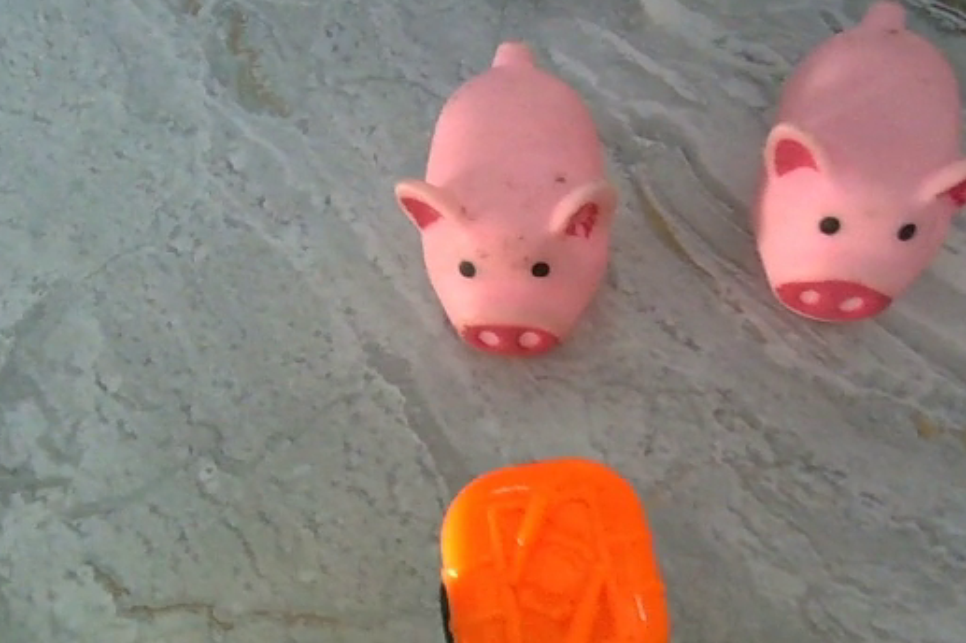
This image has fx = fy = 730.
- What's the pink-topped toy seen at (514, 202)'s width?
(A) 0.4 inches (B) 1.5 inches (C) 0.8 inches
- B
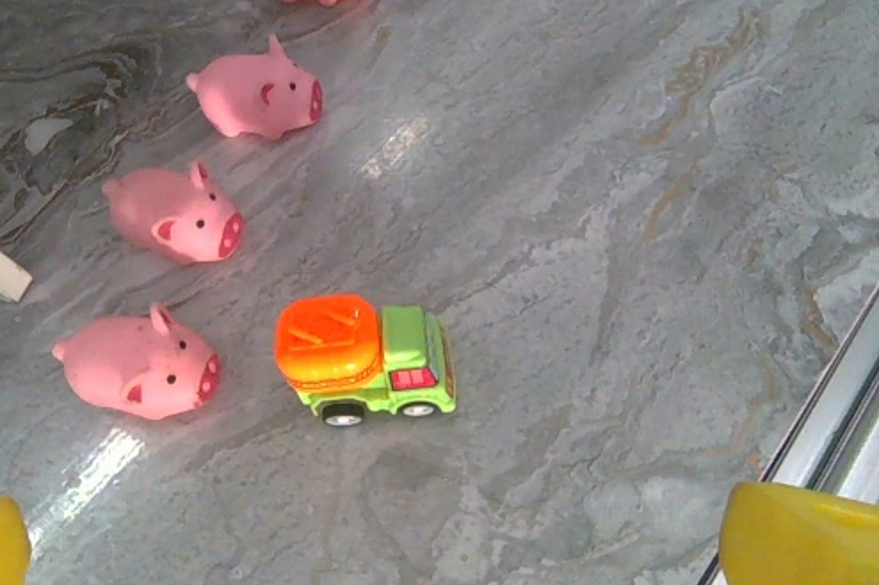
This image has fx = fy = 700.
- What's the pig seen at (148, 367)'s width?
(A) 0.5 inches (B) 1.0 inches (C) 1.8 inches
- C
